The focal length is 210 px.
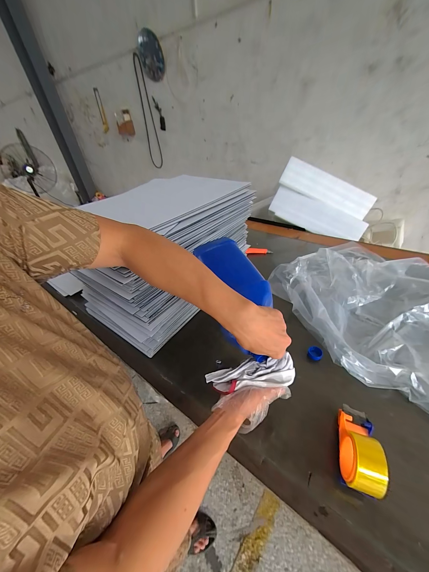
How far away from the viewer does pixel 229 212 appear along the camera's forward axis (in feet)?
2.493

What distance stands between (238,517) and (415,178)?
233.9cm

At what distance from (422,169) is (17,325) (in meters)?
2.271

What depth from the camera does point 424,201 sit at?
152.6 centimetres

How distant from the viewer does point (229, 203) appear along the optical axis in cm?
74.9

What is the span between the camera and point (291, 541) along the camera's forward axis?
864 millimetres

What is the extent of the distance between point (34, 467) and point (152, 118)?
8.578 feet

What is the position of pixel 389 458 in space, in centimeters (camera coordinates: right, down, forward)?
(38.3, 37.8, 45.5)

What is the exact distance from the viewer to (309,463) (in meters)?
0.454

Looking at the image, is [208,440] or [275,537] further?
[275,537]

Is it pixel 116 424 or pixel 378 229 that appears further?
pixel 378 229

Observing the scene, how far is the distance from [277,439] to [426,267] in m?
0.891

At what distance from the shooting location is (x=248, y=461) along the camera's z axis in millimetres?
502

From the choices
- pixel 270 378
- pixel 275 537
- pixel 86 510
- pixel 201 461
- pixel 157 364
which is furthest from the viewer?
pixel 275 537

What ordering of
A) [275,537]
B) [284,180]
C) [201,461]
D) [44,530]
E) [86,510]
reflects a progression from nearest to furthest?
[44,530] → [86,510] → [201,461] → [275,537] → [284,180]

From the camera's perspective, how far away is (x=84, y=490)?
201mm

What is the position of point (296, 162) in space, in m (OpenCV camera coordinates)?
(0.507, -0.764, 1.283)

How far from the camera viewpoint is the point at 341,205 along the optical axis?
1.303 meters

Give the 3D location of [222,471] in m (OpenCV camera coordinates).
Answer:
(0.039, 0.940, 1.055)

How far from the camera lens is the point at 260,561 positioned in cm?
83.1

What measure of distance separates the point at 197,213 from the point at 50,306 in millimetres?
476

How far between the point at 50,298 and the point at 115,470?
9.06 inches

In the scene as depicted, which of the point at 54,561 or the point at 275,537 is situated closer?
the point at 54,561
